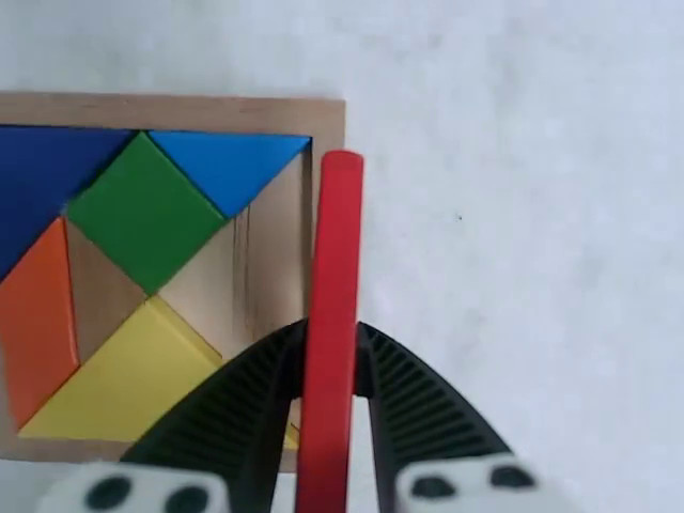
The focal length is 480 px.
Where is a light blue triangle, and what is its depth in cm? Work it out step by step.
Position in the image: (230, 161)
Edge pixels: (226, 216), (229, 134)
Apparent size = √((229 - 226)² + (216 - 134)²) = 82 px
Actual size ≈ 2.3 cm
Distance from the camera = focal length · actual size / apparent size = 480 · 2.3 / 82 = 13.5 cm
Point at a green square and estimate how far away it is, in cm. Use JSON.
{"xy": [144, 208], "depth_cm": 14.0}
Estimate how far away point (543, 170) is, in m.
0.141
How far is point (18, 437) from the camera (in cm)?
16.7
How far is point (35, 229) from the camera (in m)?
0.144
